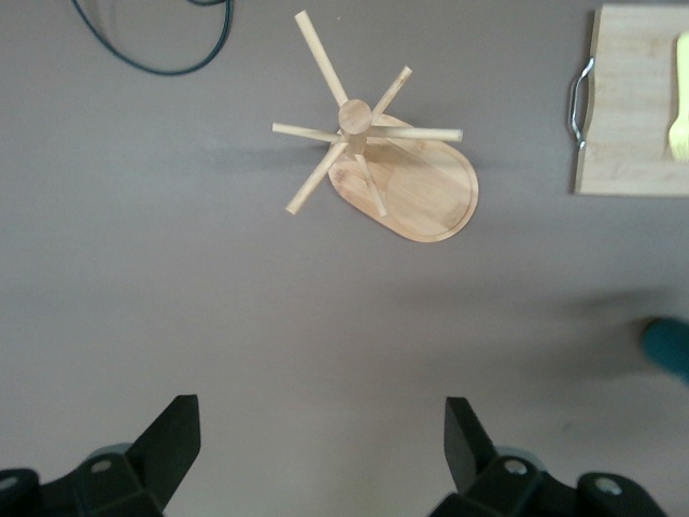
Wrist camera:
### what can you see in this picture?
there's a wooden stand with pegs, a wooden board with a metal handle, a pale yellow utensil, a dark cable, part of a teal object and two black gripper fingers.

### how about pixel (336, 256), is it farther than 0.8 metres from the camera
no

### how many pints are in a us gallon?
there are 8 pints in a us gallon.

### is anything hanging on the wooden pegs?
no, the pegs are all empty.

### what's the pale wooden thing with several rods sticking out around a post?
it looks like a wooden stand or rack with pegs, on a rounded base.

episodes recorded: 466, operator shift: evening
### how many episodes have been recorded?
466 episodes

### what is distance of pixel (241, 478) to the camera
about 0.67 metres

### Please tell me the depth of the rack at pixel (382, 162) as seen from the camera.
about 0.57 metres

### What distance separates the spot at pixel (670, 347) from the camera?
about 0.55 metres

